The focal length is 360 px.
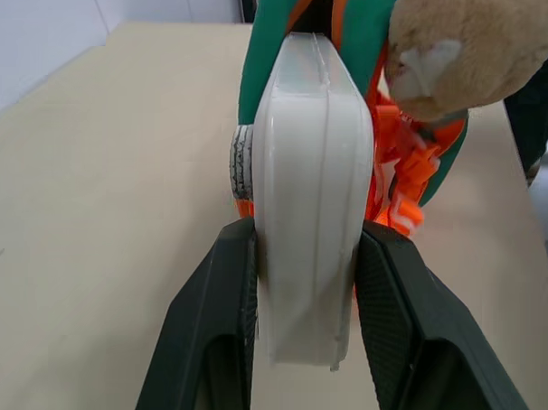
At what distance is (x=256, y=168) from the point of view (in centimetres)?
7.9

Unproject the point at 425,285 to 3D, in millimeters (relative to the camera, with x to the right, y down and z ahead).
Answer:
(27, 15, 64)

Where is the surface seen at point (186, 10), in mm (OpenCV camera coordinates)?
(-207, -464, 845)

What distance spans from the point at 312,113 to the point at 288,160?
11 mm

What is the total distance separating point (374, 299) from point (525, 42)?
0.131m

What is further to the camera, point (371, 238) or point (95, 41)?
point (95, 41)

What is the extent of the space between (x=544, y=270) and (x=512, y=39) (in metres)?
0.227

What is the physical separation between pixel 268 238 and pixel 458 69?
0.116 meters

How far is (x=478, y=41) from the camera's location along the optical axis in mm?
137

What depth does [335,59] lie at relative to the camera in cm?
11.1

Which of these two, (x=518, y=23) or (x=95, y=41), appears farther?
(x=95, y=41)

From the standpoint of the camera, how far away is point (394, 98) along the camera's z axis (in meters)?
0.162

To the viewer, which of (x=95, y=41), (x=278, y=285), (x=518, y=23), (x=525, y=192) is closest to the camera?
(x=278, y=285)

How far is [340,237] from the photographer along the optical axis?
79 millimetres

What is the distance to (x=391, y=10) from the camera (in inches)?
5.42

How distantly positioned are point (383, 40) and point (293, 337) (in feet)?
0.392

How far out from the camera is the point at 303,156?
2.94 inches

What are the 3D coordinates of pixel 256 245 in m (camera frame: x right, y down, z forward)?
(-0.004, 0.009, 0.084)

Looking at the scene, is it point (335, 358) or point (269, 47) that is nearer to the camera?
point (335, 358)

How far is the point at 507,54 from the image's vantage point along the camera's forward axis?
0.455 feet

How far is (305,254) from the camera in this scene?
82 millimetres

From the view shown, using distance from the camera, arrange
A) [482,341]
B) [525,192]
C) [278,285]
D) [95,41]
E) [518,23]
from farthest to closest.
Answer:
1. [95,41]
2. [525,192]
3. [518,23]
4. [278,285]
5. [482,341]

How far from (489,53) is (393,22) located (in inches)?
1.57
